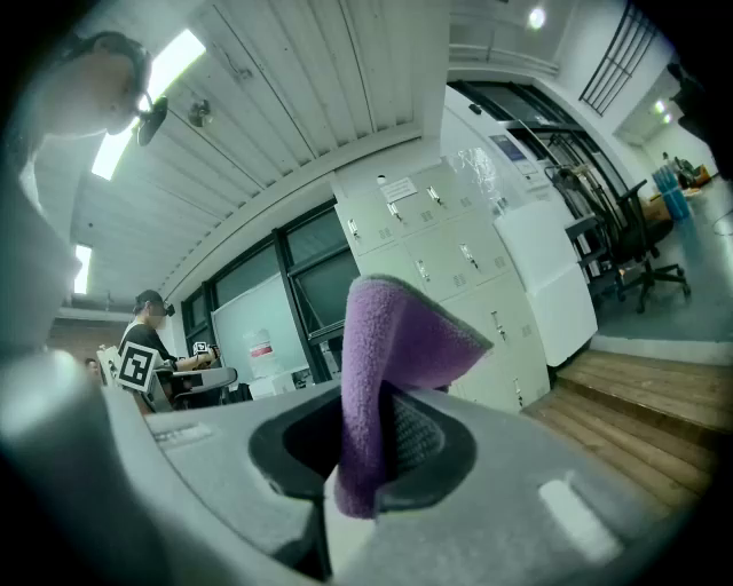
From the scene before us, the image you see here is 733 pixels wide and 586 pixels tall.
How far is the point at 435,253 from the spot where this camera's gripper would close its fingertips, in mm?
1024

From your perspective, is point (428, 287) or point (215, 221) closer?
point (428, 287)

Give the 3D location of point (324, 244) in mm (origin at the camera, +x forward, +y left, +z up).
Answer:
(2107, 540, 614)

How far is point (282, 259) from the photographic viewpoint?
1.997 meters

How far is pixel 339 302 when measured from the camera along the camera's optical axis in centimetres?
198.6

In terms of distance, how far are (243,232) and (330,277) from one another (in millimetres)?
1343

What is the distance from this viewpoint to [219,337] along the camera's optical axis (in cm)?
226.0

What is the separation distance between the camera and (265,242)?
7.201 ft

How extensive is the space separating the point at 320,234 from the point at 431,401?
7.590 ft

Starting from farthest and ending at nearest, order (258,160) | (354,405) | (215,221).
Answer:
1. (215,221)
2. (258,160)
3. (354,405)

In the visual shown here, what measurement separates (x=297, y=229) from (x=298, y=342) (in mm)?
1512

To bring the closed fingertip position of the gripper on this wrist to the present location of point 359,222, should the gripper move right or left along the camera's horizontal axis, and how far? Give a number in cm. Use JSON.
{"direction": "left", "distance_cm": 4.9}

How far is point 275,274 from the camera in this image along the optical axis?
7.059 feet

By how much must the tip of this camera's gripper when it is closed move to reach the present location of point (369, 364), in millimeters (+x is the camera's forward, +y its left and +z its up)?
(-22, -8, 16)

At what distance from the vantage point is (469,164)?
100.6 centimetres

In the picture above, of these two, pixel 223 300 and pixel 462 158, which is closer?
pixel 462 158

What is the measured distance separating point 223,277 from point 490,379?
3624 mm

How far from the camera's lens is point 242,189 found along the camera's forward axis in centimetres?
161.1

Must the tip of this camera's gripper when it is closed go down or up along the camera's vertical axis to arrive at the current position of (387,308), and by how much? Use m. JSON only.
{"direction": "up", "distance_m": 0.044}

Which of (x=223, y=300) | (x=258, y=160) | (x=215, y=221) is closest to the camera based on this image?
(x=258, y=160)

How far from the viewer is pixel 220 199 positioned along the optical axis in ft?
5.127

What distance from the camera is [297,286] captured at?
6.615 feet

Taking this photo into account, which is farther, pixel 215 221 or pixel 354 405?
pixel 215 221

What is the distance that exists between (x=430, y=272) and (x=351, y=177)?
1.454 metres

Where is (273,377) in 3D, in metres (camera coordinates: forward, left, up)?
(1.354, 0.847, -0.759)

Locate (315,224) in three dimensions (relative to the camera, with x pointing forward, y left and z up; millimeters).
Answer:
(2173, 694, 911)

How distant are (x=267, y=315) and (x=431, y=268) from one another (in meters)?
2.048
